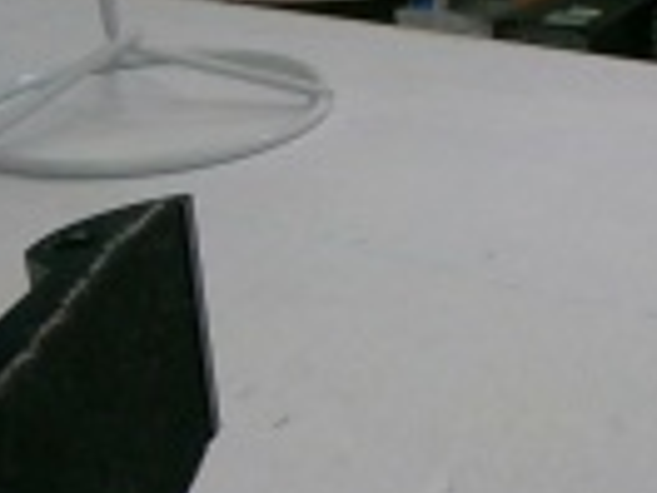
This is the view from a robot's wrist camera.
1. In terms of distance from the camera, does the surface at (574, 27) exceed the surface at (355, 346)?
Yep.
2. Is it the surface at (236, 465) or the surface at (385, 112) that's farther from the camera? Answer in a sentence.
My answer is the surface at (385, 112).
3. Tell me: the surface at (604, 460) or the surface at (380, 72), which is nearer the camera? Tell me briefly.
The surface at (604, 460), I think.
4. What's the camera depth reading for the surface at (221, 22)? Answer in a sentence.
I'd say 0.555 m.
